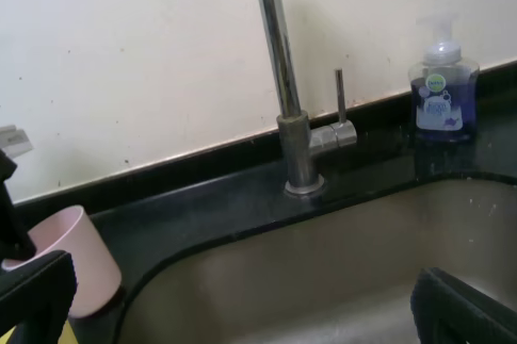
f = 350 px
the faucet @ (305, 142) horizontal side vs hand: right
the pink cup @ (49, 232) left/right of gripper: left
